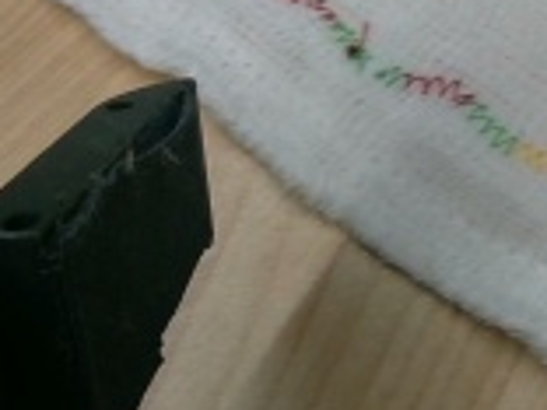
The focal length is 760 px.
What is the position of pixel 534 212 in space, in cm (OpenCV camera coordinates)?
(4.1, 0.1, 11.7)

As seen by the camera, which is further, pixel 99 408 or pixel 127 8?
pixel 127 8

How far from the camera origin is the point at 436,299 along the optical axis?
0.117 m

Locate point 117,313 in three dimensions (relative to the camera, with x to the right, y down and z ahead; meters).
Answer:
(-0.015, 0.011, 0.082)

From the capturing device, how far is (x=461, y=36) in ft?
0.428

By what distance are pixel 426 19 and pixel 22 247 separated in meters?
0.087

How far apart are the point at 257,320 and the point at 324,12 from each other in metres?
0.057

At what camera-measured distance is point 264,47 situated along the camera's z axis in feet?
0.458

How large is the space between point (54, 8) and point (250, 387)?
83 millimetres

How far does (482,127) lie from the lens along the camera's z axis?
12.4cm

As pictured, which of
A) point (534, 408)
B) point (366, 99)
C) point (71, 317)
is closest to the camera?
point (71, 317)

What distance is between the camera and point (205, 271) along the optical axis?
128mm

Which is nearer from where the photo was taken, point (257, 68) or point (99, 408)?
point (99, 408)

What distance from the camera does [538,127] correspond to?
0.398ft

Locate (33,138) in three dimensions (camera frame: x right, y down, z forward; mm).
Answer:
(-41, -12, 145)

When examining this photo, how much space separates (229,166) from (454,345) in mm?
48

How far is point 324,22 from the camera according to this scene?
0.454 feet

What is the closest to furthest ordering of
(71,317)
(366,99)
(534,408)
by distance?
(71,317) < (534,408) < (366,99)

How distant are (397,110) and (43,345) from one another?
0.239ft

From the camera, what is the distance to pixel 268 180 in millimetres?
131

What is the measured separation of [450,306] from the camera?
116 millimetres

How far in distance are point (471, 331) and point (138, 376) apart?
5.1 cm
